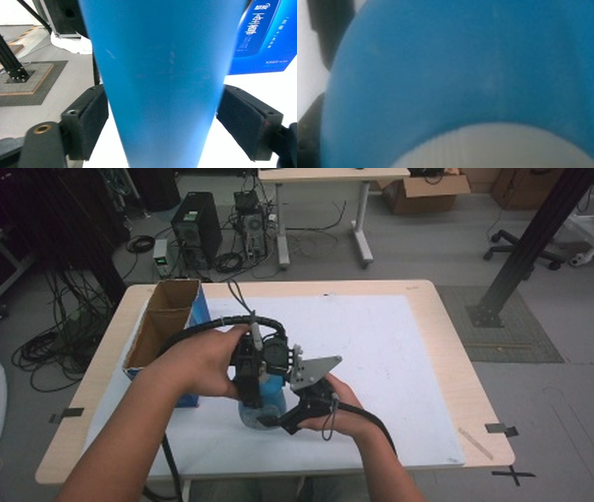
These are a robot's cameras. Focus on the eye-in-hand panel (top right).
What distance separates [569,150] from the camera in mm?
69

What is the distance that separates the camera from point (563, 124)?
8.0 centimetres

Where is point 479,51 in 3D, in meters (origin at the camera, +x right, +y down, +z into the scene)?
(0.007, -0.007, 0.081)

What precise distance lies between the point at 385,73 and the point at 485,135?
0.028 metres

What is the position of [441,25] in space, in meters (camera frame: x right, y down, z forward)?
(-0.001, -0.013, 0.083)

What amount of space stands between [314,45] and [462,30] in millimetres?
209

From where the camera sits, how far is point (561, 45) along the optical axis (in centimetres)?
8.4

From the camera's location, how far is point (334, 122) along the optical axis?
0.087 metres

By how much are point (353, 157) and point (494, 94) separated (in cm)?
3.6

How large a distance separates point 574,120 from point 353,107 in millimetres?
50

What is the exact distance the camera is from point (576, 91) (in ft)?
0.270

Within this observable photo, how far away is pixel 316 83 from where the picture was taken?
272 millimetres

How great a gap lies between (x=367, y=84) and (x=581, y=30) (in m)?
0.052

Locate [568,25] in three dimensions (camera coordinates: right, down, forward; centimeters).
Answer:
(2.8, -1.4, 8.6)

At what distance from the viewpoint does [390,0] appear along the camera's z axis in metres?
0.088

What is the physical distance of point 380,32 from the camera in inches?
3.38

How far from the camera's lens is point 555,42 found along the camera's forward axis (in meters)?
0.084
